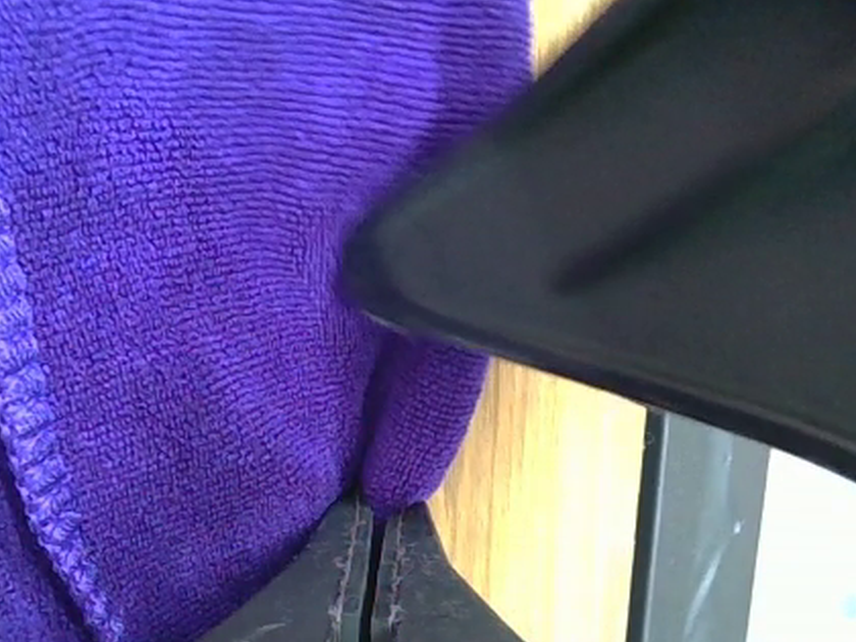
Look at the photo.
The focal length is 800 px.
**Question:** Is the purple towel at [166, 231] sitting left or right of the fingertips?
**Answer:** In this image, the purple towel at [166, 231] sits on the gripper's left.

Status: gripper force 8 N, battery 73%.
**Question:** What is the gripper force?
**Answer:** The gripper force is 8 N.

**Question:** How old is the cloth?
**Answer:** Can't tell from the photo.

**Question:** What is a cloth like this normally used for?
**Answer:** It is normally used for wiping or drying things.

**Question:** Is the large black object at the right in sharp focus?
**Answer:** No, it looks somewhat blurry.

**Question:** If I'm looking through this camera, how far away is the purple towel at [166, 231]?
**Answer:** The distance from the camera to the purple towel at [166, 231] is 9.7 centimeters.

